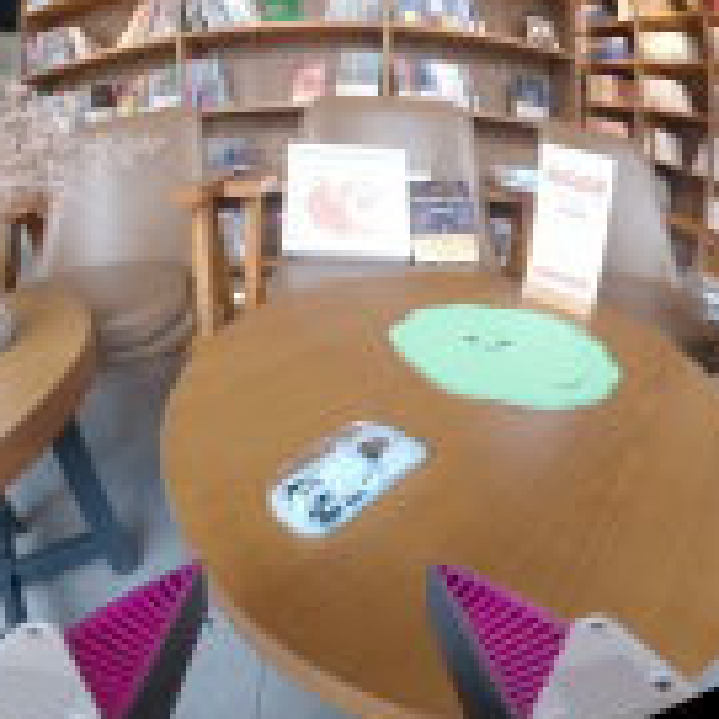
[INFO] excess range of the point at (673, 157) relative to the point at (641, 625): 214.0 centimeters
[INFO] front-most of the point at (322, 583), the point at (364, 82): the point at (322, 583)
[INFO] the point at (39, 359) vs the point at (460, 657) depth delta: 32.5 centimeters
